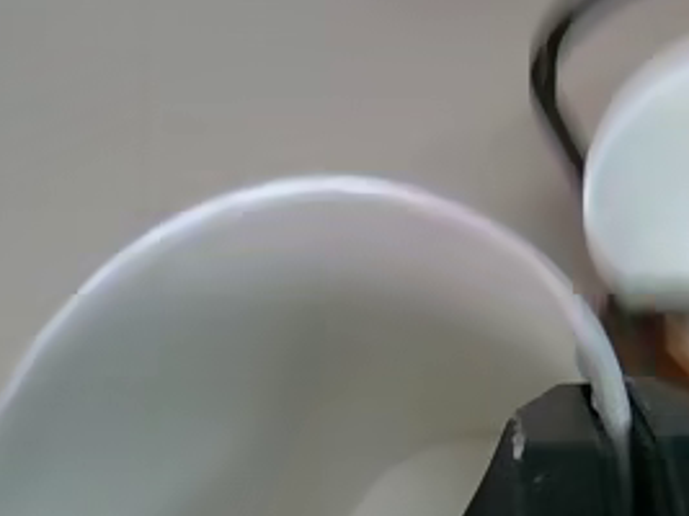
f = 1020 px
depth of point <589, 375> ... 3.4 inches
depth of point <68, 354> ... 4.2 inches
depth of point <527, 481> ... 2.7 inches
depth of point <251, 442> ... 5.1 inches
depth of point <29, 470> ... 4.2 inches
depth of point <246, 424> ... 5.0 inches
